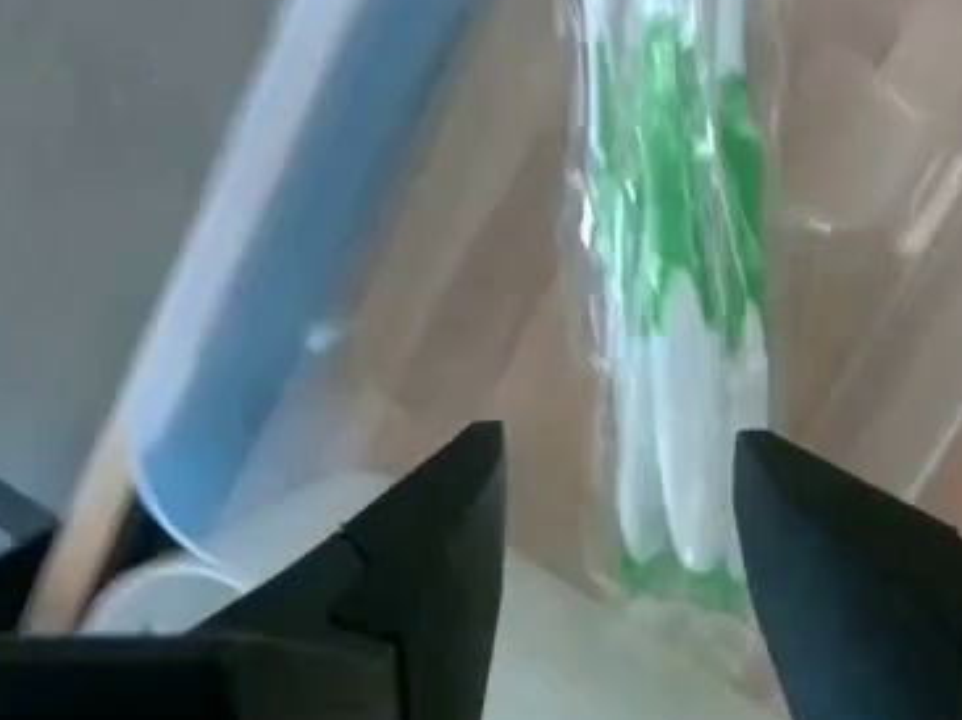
If I wanted my jaws lined up with the green-and-white wrapped toothbrush at pixel column 674, row 279, how far would I slide sideways? -> Right by 16 millimetres.
Please report the up or down distance, in the wrist camera image, between the gripper's pointing line and the green-and-white wrapped toothbrush at pixel column 674, row 279. -> Up by 3 millimetres.
Forward distance along the gripper's pointing direction, fingertips to the green-and-white wrapped toothbrush at pixel column 674, row 279? -> Roughly 67 millimetres.
